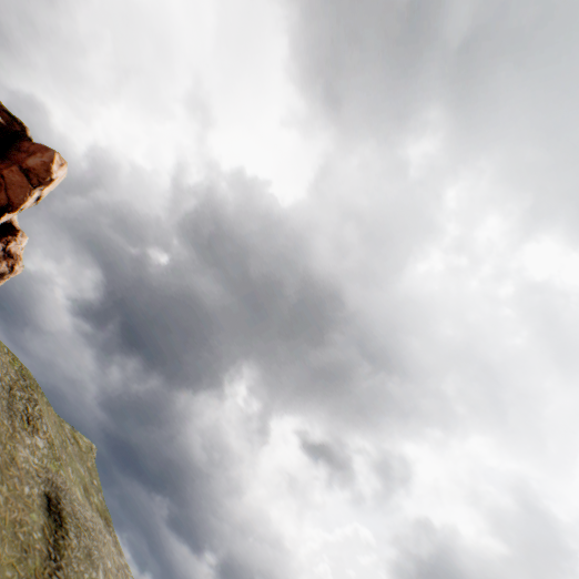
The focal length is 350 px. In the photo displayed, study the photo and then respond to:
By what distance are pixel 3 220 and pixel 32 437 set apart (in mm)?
25888

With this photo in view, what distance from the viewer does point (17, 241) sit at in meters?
22.5

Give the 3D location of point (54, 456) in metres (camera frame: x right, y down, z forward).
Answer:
(-24.83, 18.01, 38.16)

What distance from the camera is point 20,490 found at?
2814cm

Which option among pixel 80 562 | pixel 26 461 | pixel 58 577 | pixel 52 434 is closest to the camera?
pixel 58 577

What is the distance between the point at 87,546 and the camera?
101 feet

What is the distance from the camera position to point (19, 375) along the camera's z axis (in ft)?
135

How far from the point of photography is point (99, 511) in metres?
50.7

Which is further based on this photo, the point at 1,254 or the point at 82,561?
the point at 82,561

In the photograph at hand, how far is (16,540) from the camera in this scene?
24.4m

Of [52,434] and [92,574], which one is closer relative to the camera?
[92,574]

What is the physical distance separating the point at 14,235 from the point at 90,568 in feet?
90.5

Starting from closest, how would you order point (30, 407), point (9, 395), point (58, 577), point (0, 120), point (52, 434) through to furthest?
point (0, 120) → point (58, 577) → point (9, 395) → point (30, 407) → point (52, 434)

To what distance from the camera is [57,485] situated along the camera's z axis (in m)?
34.3

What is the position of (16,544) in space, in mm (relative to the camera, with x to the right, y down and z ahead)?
(-18488, 17440, 24158)

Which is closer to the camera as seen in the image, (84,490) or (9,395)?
(9,395)

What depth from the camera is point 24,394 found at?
127ft

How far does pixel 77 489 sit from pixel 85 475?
51.8ft

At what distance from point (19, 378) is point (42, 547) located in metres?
20.6

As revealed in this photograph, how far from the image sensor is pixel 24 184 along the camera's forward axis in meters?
20.5

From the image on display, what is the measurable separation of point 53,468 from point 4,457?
9866mm

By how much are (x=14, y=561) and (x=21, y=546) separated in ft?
4.91

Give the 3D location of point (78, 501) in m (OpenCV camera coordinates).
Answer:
(-20.83, 21.27, 35.16)
